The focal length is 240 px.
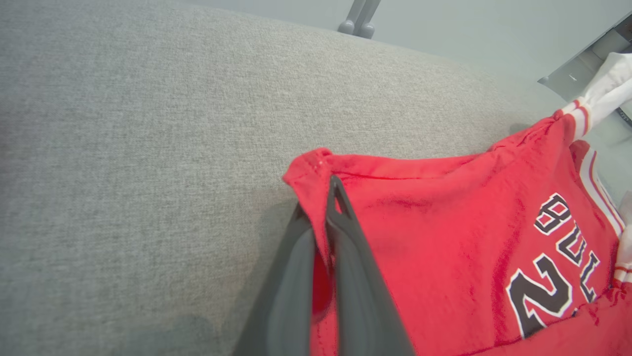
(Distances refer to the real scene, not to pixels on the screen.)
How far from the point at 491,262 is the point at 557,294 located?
0.070 metres

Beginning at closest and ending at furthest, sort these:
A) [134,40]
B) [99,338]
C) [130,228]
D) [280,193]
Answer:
[99,338], [130,228], [280,193], [134,40]

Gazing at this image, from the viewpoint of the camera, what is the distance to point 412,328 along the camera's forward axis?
12.5 cm

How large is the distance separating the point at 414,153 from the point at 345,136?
6.1 cm

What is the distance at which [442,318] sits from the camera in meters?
0.134

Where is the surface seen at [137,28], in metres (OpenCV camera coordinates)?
(-0.136, -0.108, 0.176)

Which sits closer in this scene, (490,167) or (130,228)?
(130,228)

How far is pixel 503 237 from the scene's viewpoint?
176mm

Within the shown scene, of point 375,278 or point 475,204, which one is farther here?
point 475,204

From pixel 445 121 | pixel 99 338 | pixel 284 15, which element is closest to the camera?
pixel 99 338

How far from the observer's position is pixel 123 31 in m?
0.170

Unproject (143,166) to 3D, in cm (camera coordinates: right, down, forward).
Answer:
(-8.9, -0.2, 12.2)

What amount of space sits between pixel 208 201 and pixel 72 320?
0.223 feet

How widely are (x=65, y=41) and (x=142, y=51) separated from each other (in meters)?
0.048

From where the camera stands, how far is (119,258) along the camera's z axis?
10.0cm

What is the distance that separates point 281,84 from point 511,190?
0.701 feet

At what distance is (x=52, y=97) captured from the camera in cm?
12.5

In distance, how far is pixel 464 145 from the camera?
0.743 feet

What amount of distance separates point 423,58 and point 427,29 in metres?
0.455

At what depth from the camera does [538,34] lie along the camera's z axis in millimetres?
773

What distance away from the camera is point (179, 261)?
107mm

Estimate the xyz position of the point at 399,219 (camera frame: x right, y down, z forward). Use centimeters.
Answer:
(5.3, 3.1, 15.2)

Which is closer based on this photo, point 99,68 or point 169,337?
point 169,337
